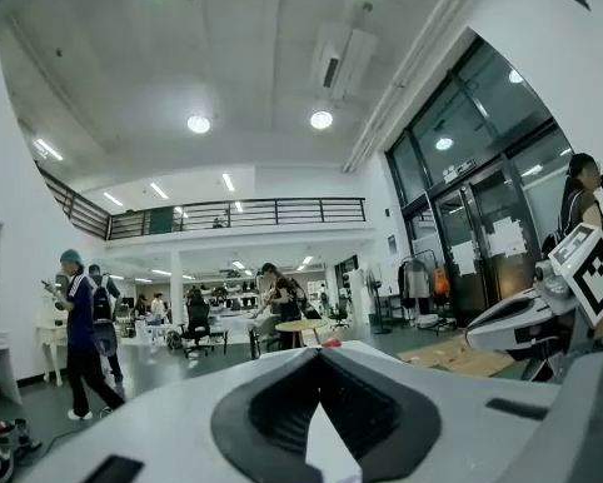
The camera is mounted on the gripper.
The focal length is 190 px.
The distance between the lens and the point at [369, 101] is 3780 mm.
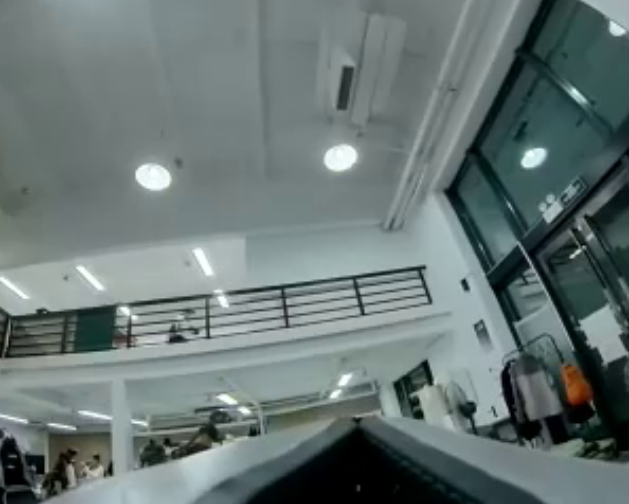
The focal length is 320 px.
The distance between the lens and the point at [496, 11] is 2849 mm.
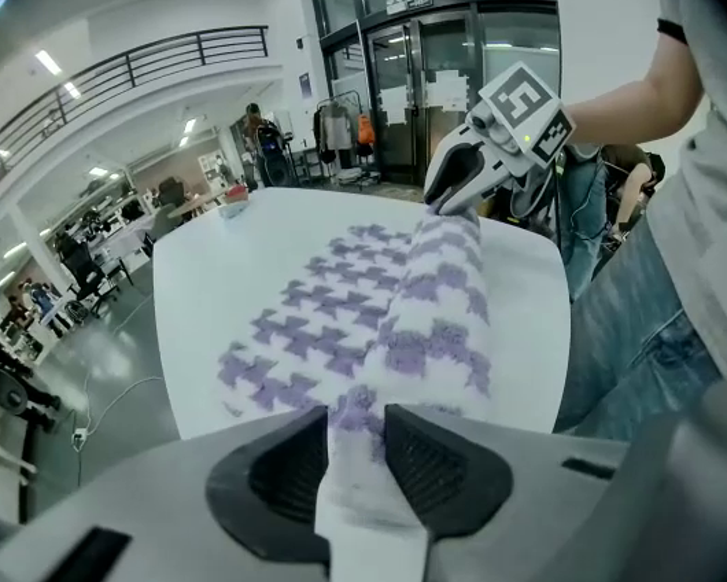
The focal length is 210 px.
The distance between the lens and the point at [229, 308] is 257 mm.
